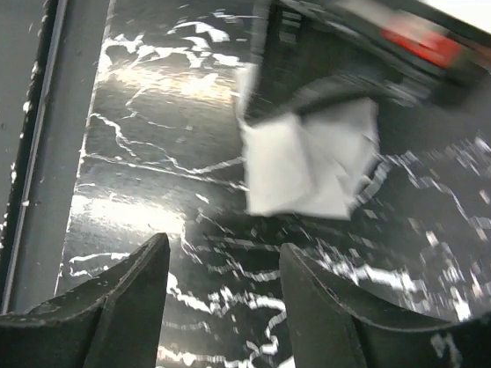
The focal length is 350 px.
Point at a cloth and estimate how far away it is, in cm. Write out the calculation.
Pixel: (308, 165)
Endpoints: (243, 139), (377, 145)
Span in the image = √((377 − 243)² + (145 − 139)²) = 134 px
Physical span ≈ 9.6 cm
Distance = focal length × physical span ÷ span in the image = 350 × 9.6 ÷ 134 = 25.1 cm
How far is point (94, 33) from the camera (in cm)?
24.4
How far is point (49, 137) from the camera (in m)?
0.24
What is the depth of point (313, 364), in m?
0.09
